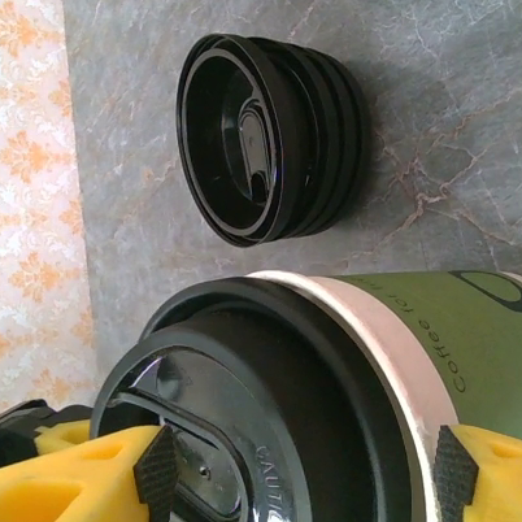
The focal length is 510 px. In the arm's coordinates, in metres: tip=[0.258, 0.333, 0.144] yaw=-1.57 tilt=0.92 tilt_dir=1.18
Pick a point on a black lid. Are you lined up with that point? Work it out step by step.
Black lid: pixel (272, 443)
Spot straight below the gripper: (322, 441)
Error right in the image ≈ -0.009 m
Error up in the image ≈ -0.002 m
Image right, in the arm's axes = (cos(yaw), sin(yaw)) = (cos(-1.57), sin(-1.57)) = (0.001, -1.000)
Image up, in the arm's axes = (-sin(yaw), cos(yaw)) = (1.000, 0.001)
Move = error right · image right + error up · image up = -0.009 · (0.001, -1.000) + (-0.002) · (1.000, 0.001) = (-0.002, 0.009) m
New position = tip + move = (0.258, 0.333) + (-0.002, 0.009) = (0.256, 0.342) m
Length of the move = √((-0.002)² + 0.009²) = 0.009 m
Lined up (within 0.02 m)? 0.009 < 0.02, so yes
